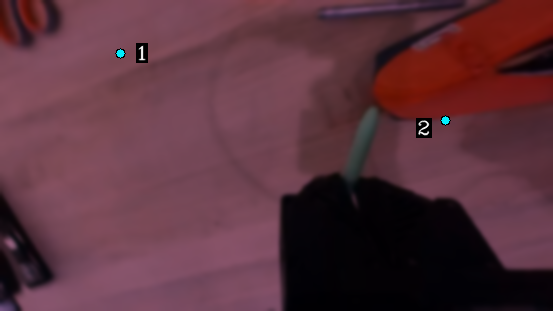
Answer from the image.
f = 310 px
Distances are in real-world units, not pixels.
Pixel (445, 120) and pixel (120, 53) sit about 15 in from each other.
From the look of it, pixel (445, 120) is 14 in from the camera.
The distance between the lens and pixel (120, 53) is 15 in.
